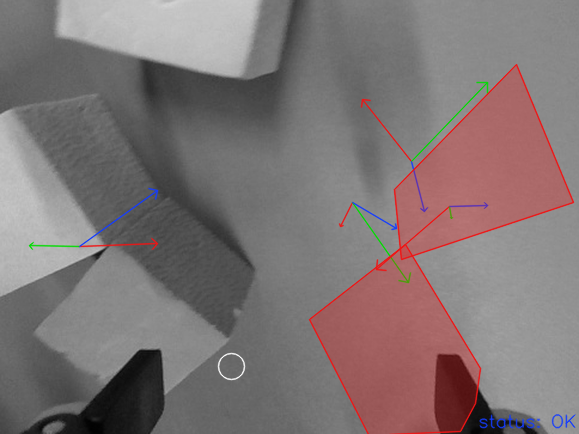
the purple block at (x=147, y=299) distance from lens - 18.9 cm
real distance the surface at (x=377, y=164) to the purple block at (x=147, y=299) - 11.6 cm
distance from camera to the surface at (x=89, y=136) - 20.4 cm
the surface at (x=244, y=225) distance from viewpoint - 23.7 cm
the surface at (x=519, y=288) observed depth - 22.9 cm
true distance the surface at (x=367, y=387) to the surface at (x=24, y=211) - 19.2 cm
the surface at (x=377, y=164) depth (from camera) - 21.6 cm
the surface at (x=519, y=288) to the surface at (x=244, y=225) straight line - 14.4 cm
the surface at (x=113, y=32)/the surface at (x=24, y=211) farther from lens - the surface at (x=24, y=211)
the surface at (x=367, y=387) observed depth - 26.2 cm
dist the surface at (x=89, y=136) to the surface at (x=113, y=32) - 6.2 cm
